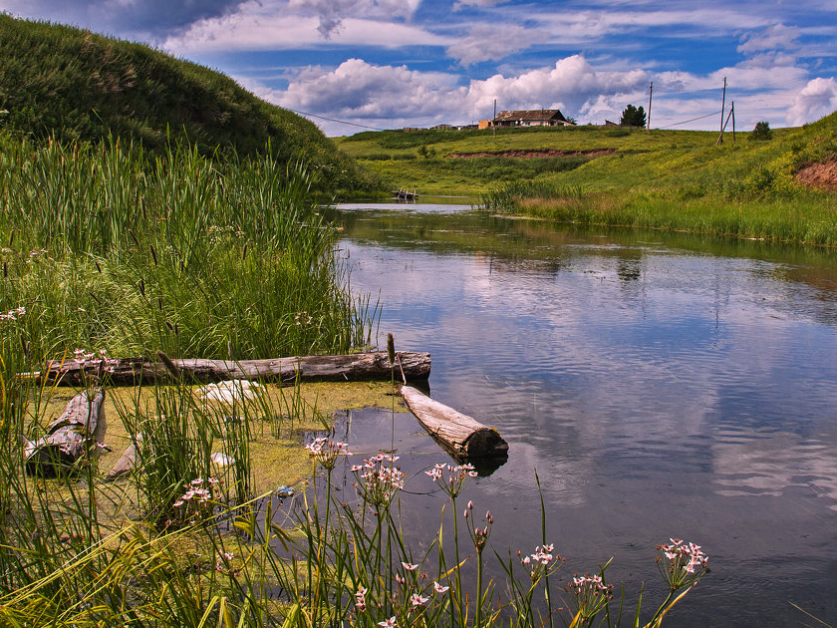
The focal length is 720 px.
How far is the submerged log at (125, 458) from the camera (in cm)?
372.7
